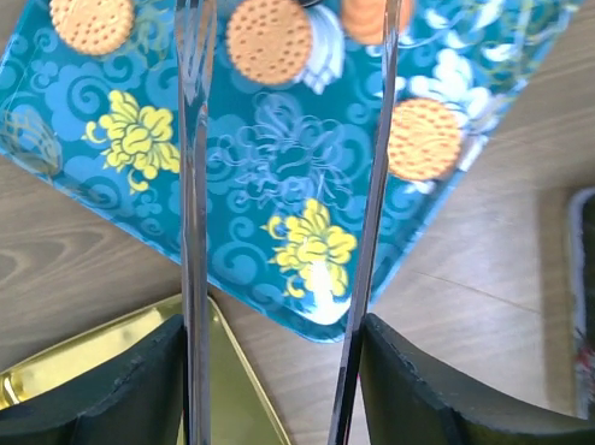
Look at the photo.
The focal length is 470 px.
- Suppose a coordinate system puts the round orange biscuit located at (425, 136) at a lower x than the orange cookie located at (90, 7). Toward which image side, right or left, does x increase?
- left
- Which way should I push the round orange biscuit to get it farther from the orange cookie: right or left, from the camera's view?
- right
